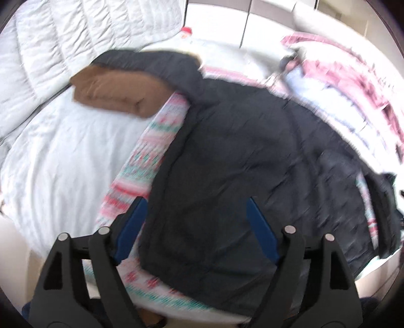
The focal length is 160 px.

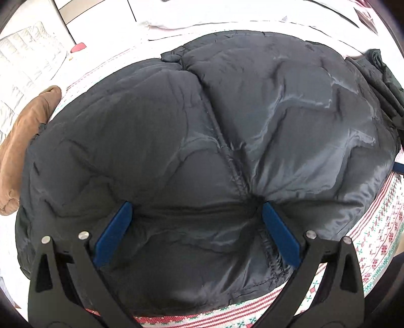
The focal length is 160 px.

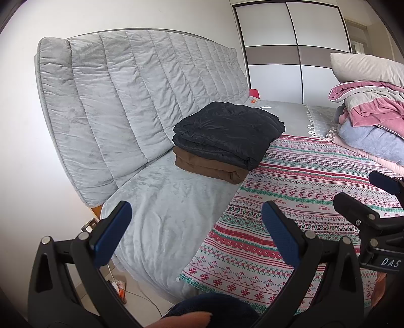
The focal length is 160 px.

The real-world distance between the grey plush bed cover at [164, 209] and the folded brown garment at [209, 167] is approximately 191 mm.
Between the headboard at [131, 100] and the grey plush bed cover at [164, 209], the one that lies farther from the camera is the headboard.
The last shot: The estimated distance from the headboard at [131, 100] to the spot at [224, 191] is 441 mm.
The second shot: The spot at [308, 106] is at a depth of 119 mm.
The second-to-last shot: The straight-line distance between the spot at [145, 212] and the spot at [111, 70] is 420 mm.
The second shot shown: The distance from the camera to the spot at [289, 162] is 108 mm.
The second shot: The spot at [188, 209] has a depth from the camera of 109 mm.
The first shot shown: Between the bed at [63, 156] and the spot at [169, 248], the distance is 260 mm.
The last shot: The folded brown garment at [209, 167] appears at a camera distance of 494 mm.
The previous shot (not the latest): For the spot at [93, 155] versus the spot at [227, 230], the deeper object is the spot at [93, 155].
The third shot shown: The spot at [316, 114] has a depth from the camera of 929 mm.
